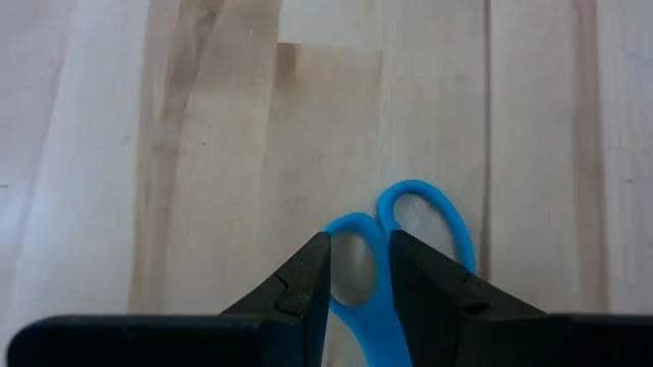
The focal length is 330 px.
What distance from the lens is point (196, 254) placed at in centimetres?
12.1

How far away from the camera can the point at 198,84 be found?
0.433 feet

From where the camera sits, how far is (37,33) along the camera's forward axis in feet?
0.447

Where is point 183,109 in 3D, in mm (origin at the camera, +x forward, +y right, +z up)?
(130, -58, 31)

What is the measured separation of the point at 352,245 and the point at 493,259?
0.052 m

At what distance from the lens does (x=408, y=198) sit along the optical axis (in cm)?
12.3

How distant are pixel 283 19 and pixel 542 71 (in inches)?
4.23

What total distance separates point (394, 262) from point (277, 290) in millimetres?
43

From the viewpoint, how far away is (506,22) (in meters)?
0.135

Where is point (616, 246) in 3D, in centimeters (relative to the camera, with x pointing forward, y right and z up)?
(12.0, 10.6, -2.2)

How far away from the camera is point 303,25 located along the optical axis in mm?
136

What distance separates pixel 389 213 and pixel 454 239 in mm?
26

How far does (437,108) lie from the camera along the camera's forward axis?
0.425 feet

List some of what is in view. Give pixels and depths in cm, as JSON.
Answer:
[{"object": "scissors", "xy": [359, 304], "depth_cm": 11.4}]

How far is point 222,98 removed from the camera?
131 mm
